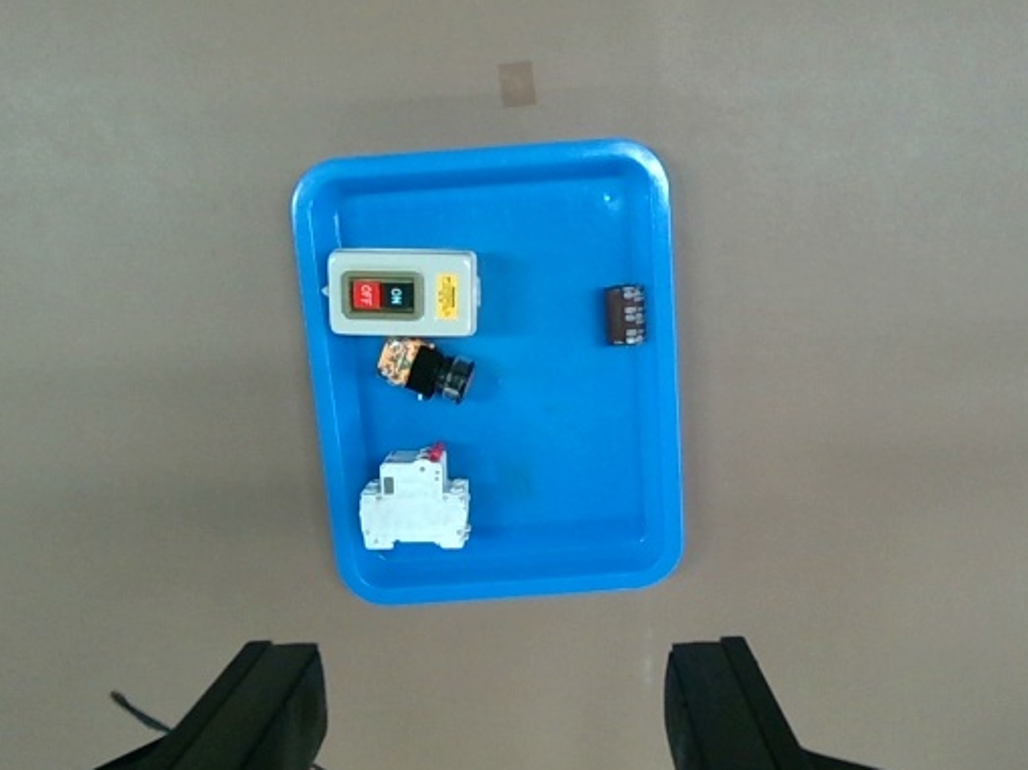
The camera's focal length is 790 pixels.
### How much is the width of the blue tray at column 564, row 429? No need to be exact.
0.26m.

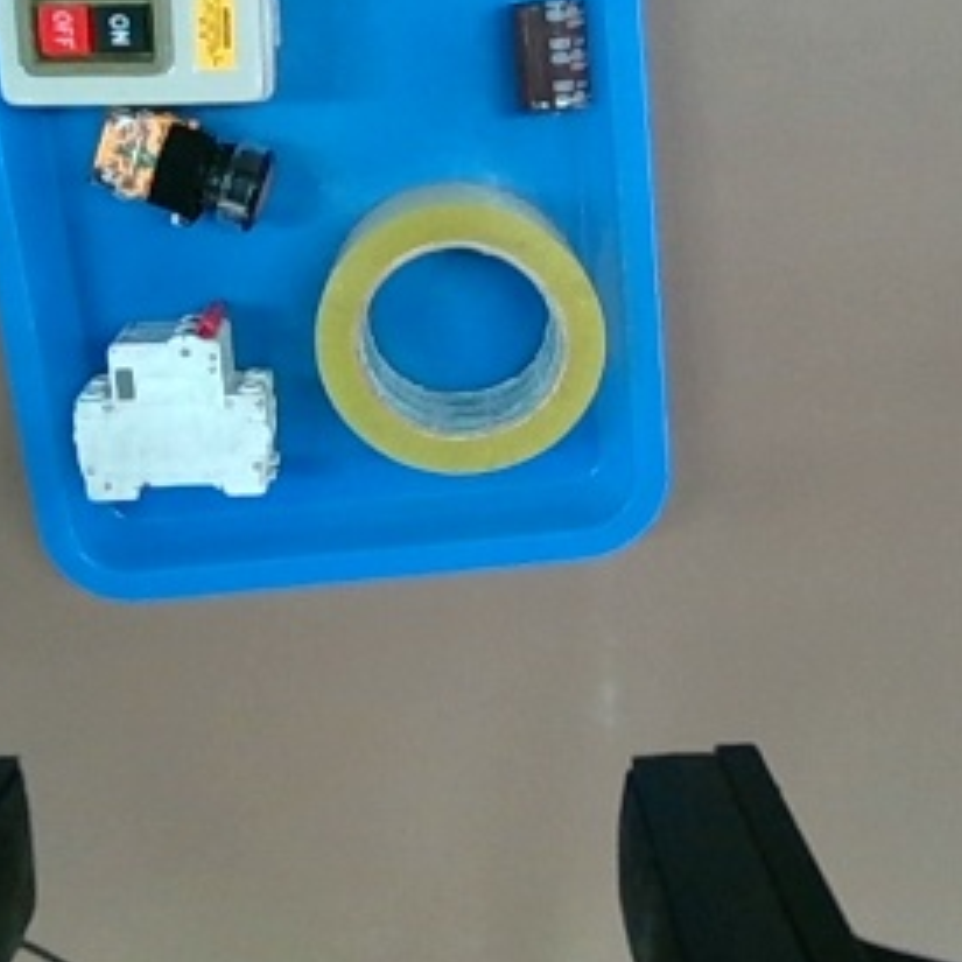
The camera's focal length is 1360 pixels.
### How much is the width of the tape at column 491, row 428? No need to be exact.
0.11m.

